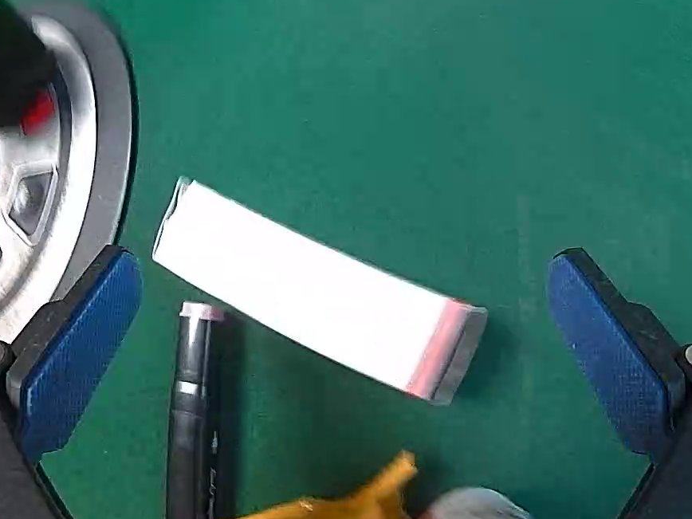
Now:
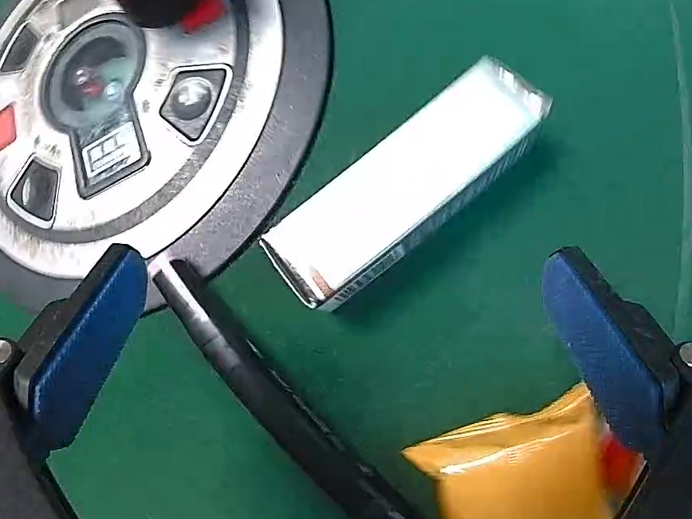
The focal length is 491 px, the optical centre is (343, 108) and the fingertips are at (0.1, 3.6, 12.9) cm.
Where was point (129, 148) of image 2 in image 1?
out of view
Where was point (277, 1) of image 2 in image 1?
[93, 94]
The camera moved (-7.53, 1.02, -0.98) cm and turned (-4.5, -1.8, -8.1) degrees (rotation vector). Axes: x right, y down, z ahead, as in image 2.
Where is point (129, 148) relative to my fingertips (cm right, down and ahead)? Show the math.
Same point in image 1: out of view, so can't triangulate
Depth: about 20.0 cm
Right of the camera: about -9.4 cm
Down from the camera: about 1.8 cm
From the fingertips = (right, down, depth) - fingertips = (-9.4, 1.8, 20.0) - (0.1, 3.6, 12.9) = (-9.5, -1.8, 7.1) cm
Between the fingers? no
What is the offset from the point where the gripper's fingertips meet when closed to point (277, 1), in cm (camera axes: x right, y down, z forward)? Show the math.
Same point in image 1: (93, 94)
Lens distortion: too large to triangulate
Depth: about 21.9 cm
Right of the camera = (x - centre x) * depth / focal length = (277 - 343) * 21.9 / 491 = -2.9 cm
Down from the camera = (y - centre y) * depth / focal length = (1 - 108) * 21.9 / 491 = -4.8 cm
From the fingertips = (right, down, depth) - fingertips = (-2.9, -4.8, 21.9) - (0.1, 3.6, 12.9) = (-3.0, -8.4, 9.0) cm
Between the fingers? no
